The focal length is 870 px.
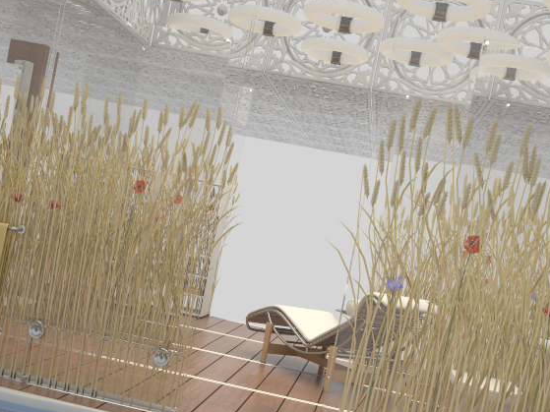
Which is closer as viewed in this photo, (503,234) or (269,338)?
(503,234)

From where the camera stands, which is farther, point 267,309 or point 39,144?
point 267,309

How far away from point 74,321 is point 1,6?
1.82 meters

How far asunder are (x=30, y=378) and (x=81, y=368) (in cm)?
30

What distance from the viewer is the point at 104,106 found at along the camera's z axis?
4831 millimetres

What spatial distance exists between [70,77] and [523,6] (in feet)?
8.42

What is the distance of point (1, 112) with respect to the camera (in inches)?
193

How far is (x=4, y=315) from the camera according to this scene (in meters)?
4.62

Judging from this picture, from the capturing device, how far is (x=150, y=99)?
480cm

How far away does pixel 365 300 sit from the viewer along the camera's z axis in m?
3.37

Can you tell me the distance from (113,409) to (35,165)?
56.0 inches

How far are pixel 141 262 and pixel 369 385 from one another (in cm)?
183

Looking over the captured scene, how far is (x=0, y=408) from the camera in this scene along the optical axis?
4358 mm

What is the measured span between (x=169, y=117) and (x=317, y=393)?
2.55m

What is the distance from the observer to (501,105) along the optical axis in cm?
335

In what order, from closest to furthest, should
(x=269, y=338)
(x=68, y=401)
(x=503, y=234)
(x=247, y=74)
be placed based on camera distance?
(x=503, y=234)
(x=68, y=401)
(x=269, y=338)
(x=247, y=74)

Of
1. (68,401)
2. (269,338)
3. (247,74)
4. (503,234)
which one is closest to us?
(503,234)

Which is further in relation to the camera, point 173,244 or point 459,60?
point 173,244

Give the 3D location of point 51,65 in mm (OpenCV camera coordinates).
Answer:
(-1251, -787, 4879)

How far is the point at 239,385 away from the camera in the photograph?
6011mm

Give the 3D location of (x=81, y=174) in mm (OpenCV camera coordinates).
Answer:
(-1078, -175, 4827)

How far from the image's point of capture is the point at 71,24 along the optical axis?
4.88 meters

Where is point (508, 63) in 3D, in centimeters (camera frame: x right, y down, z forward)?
(88, -54, 336)
